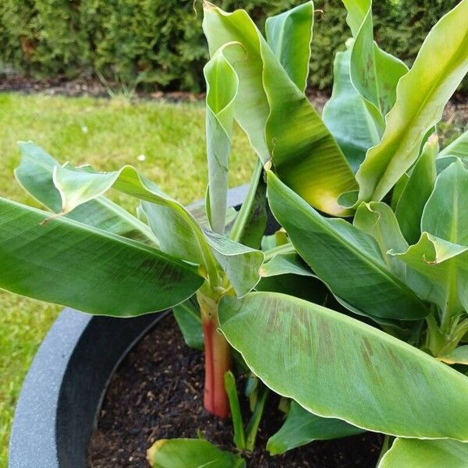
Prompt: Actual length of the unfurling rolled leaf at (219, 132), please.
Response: 21.1 centimetres

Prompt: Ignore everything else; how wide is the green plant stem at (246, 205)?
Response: 1.3 centimetres

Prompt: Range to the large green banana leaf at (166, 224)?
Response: 97.4 centimetres

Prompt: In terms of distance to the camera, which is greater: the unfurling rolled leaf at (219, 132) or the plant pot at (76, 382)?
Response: The plant pot

